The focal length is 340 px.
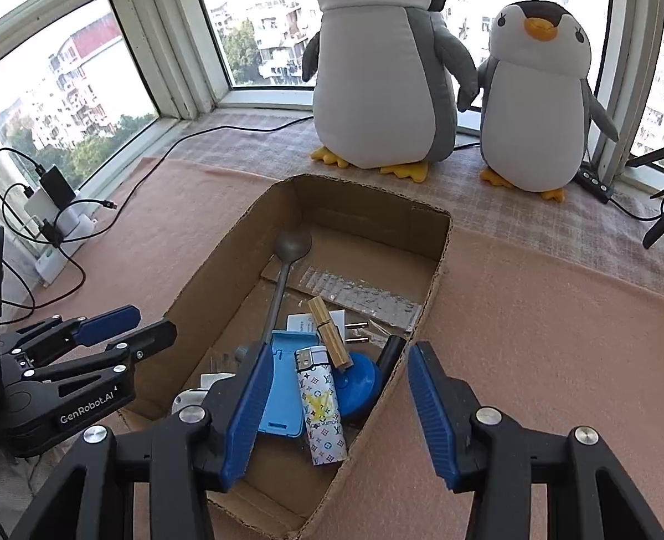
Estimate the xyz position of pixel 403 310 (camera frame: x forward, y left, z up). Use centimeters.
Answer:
(27.6, -5.9, -3.3)

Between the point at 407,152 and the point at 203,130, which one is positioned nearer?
the point at 407,152

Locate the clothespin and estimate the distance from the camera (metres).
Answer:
[332, 331], 0.238 metres

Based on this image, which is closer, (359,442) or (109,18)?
(359,442)

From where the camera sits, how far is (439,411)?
0.265 feet

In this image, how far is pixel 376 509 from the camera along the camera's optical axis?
7.58 inches

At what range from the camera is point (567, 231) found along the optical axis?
297 millimetres

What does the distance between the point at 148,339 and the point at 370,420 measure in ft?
0.470

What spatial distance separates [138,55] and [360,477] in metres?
0.718

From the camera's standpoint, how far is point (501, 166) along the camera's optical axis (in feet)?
1.080

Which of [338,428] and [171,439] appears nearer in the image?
[171,439]

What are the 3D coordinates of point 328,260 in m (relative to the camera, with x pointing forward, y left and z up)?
(0.320, 0.003, 0.009)

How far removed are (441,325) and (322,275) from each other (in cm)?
11.4

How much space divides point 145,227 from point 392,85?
0.361 meters

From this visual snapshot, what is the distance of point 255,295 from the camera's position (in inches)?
12.34

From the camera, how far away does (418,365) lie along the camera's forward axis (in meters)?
0.105

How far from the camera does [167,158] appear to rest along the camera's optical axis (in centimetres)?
52.4

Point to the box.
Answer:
(439,251)

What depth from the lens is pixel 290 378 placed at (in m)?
0.231
